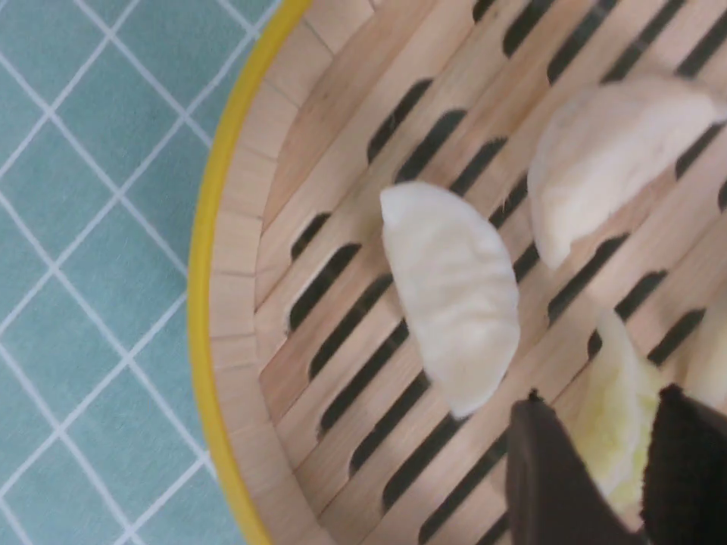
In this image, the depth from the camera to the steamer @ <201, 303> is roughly 184 mm.
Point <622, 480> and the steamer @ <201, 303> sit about 121 mm from each other.
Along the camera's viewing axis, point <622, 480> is 184 mm out.
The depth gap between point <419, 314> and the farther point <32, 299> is 85 mm.
